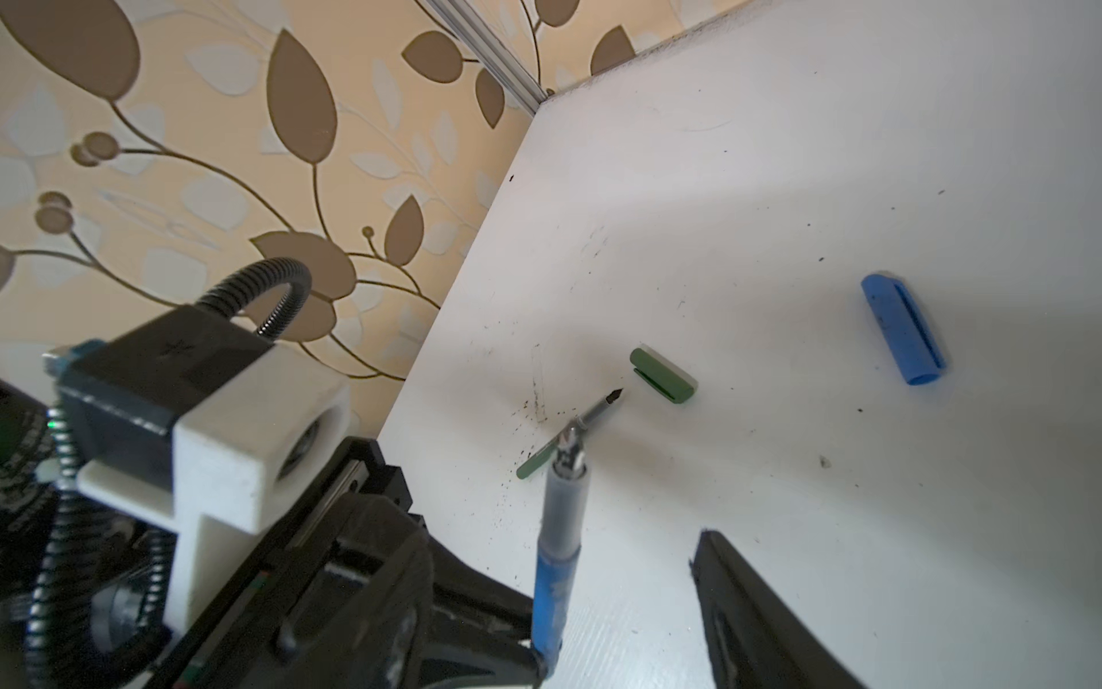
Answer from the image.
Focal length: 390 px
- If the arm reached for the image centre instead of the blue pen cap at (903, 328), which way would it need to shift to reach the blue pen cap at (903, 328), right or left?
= right
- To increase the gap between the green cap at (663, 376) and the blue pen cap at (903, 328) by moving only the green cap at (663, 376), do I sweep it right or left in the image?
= left
